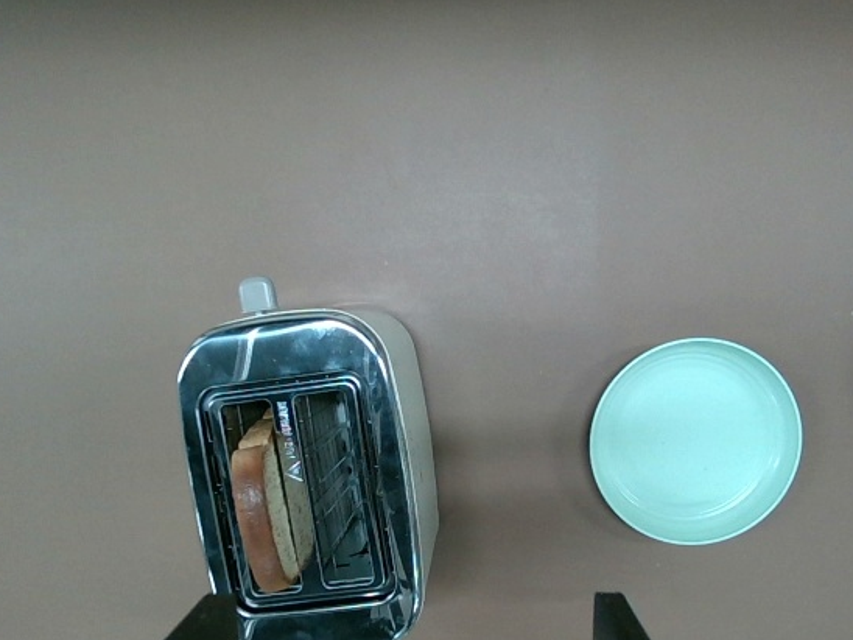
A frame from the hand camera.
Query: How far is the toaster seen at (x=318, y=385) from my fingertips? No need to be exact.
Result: 26 cm
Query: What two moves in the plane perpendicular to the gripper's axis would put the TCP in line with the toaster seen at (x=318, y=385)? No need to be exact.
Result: 8 cm to the left, 4 cm up
